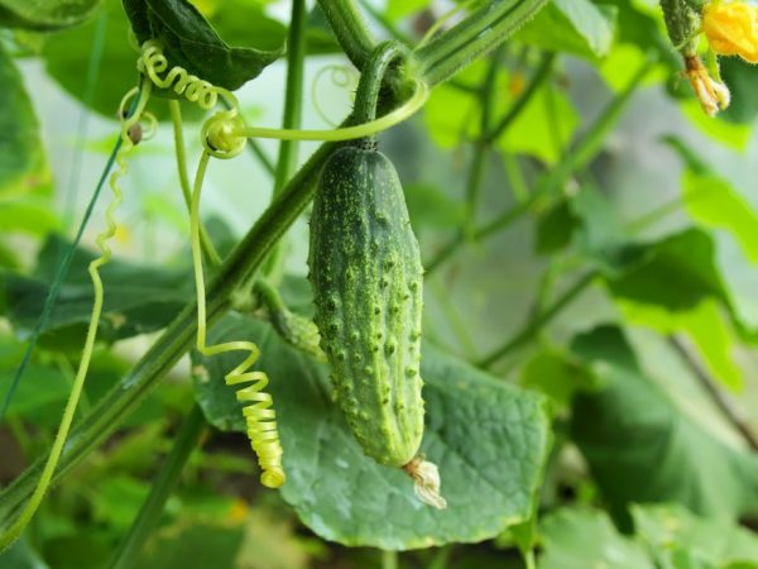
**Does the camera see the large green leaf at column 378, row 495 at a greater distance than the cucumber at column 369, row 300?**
yes

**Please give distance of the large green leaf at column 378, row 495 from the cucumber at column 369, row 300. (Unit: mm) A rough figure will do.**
Close to 113mm.

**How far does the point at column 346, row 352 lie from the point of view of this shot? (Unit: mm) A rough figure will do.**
It's 374mm away.

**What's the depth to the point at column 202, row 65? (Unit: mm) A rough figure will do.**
Around 379mm.

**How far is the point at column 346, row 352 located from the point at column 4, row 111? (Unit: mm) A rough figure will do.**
250mm or so.

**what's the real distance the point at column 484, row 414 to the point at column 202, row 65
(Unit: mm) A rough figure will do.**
It's about 192mm.

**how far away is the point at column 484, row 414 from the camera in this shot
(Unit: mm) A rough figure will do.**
It's roughly 507mm from the lens.

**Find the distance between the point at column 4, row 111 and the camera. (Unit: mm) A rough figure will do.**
It's roughly 556mm from the lens.

